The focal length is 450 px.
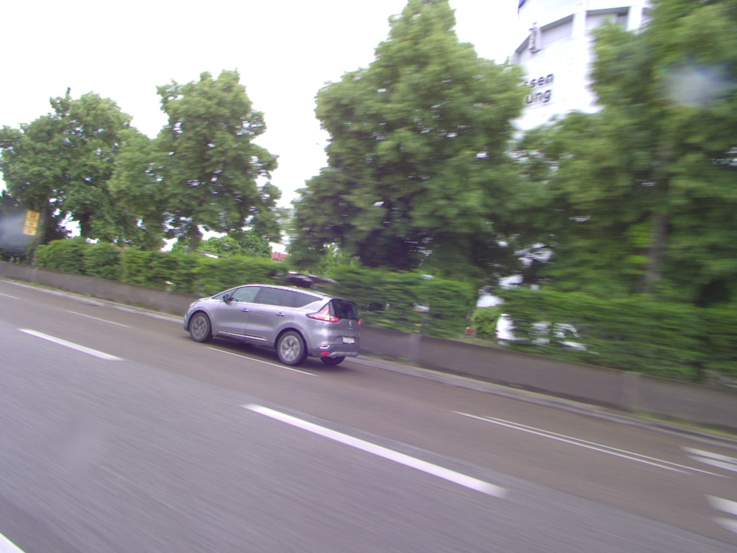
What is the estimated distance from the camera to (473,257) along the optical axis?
56.9 ft

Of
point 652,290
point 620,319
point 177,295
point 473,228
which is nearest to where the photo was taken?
point 620,319

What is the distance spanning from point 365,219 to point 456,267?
11.0 ft

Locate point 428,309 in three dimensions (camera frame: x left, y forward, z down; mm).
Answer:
(-1678, 13061, 906)

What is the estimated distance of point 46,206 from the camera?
2573 cm

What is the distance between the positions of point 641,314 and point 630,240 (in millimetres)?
2796

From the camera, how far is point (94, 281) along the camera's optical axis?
1912 cm

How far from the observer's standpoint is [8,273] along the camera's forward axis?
23.0m

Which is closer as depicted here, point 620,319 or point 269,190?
point 620,319

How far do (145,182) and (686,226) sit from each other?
62.0 ft

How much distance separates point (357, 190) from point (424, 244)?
432 centimetres

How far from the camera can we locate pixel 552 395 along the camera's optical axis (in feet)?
35.4

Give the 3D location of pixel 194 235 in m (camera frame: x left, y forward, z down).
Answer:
(8.37, 21.40, -1.89)

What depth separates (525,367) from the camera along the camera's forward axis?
11144 mm

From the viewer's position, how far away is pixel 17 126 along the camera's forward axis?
2346 centimetres

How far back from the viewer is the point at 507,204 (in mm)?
14003

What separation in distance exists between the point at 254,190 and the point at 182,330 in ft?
27.9

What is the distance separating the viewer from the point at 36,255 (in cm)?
2306

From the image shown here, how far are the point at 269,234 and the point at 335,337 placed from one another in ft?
42.9

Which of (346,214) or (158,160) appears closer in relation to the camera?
(346,214)

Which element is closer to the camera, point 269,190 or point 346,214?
point 346,214

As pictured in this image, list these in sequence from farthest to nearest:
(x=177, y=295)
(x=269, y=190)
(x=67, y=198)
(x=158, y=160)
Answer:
(x=67, y=198) > (x=269, y=190) > (x=158, y=160) > (x=177, y=295)

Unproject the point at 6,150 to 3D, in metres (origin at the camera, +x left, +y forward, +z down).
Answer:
(18.32, 22.08, -6.15)
